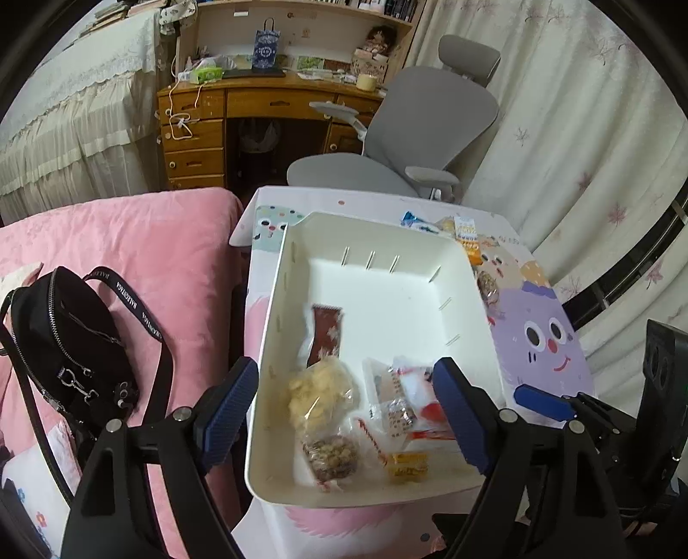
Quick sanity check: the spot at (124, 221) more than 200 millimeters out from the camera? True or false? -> true
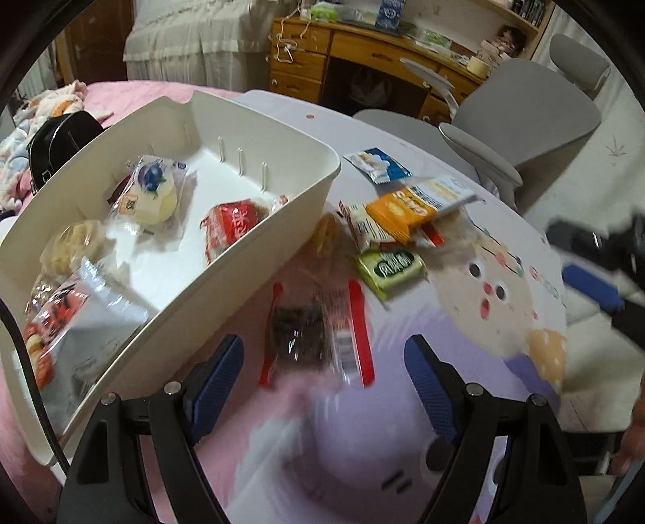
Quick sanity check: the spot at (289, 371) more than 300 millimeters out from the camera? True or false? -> false
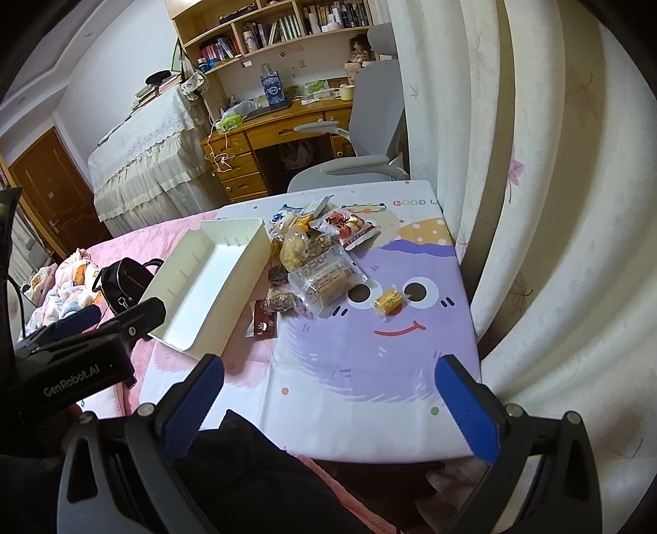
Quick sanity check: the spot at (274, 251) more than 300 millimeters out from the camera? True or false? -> true
